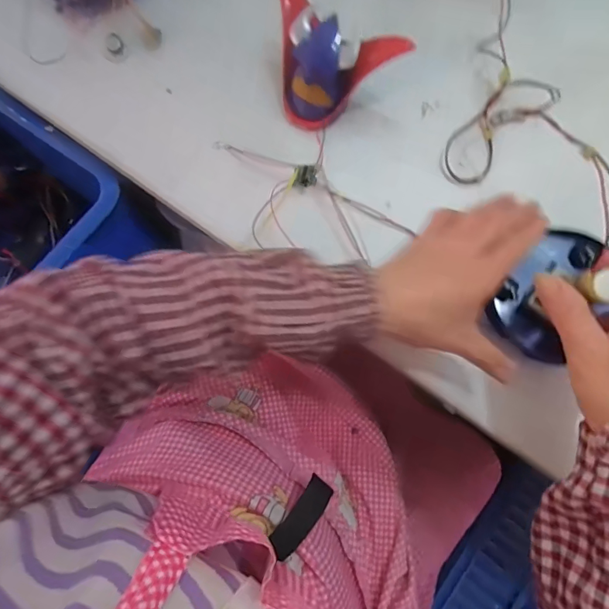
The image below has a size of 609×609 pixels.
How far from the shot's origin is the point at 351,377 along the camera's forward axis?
713 millimetres

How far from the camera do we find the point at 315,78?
1.207 ft

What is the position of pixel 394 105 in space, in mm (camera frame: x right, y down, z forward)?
(89, -196, 411)

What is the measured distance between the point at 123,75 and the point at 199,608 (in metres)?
0.457

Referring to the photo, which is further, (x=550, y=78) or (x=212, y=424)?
(x=550, y=78)

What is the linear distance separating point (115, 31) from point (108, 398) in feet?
1.217

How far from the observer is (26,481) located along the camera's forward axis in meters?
0.207

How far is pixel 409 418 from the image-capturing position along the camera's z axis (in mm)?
714

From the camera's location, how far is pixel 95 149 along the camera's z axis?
40.5 cm

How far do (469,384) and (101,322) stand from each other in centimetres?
29.1

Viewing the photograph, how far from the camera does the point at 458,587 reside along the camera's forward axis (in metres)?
0.648

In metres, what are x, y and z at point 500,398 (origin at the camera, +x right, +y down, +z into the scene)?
(0.164, 0.079, 0.349)

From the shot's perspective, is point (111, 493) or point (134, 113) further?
point (134, 113)

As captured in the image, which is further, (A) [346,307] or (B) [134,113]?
(B) [134,113]

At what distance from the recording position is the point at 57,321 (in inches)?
9.37

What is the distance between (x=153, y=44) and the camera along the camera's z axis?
0.424 meters

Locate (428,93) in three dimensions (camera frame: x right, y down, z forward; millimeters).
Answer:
(123, -208, 411)

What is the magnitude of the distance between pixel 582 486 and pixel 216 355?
0.241 metres

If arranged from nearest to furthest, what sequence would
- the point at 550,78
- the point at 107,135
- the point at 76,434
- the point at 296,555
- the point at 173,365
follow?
the point at 76,434 < the point at 173,365 < the point at 296,555 < the point at 107,135 < the point at 550,78

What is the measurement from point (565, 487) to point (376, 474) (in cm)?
25.2

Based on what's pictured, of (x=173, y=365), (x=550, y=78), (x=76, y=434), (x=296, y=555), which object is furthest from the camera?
(x=550, y=78)

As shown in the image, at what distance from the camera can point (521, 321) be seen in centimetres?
35.0

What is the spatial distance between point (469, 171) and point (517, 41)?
217 mm
